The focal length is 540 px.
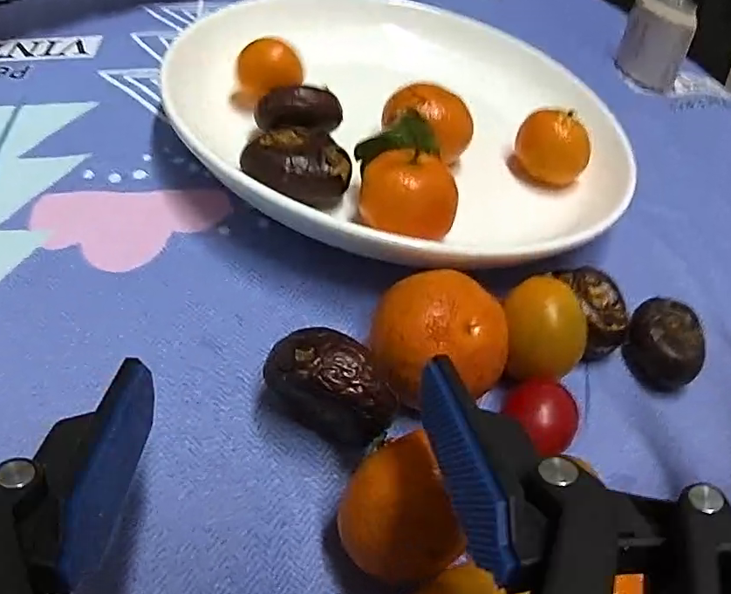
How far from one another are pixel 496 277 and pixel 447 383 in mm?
127

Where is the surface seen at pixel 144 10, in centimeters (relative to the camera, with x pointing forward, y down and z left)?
(34.7, -22.1, 16.8)

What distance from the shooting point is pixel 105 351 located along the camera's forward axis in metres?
0.17

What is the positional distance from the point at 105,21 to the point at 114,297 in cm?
26.8

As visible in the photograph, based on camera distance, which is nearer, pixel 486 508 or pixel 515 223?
pixel 486 508

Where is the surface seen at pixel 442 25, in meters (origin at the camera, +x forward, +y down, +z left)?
(0.344, -0.189, -0.060)

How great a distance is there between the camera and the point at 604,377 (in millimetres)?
208

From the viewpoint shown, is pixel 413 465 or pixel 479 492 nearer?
pixel 479 492

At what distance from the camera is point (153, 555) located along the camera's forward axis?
135 mm

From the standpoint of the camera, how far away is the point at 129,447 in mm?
100

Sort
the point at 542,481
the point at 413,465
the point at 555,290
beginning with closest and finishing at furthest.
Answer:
the point at 542,481
the point at 413,465
the point at 555,290

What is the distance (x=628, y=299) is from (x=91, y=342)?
0.23 meters

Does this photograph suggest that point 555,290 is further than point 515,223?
No

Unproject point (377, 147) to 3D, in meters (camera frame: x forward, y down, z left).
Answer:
(0.213, -0.060, -0.005)

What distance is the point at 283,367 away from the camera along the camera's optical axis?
0.15 metres

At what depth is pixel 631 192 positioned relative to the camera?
231mm

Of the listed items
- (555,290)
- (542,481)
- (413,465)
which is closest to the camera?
(542,481)

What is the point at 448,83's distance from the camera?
1.084 feet

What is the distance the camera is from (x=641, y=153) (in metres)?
0.34

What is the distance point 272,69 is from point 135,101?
0.08m

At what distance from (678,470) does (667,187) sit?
0.671ft

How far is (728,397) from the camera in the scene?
8.36 inches

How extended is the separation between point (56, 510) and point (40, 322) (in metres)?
0.13
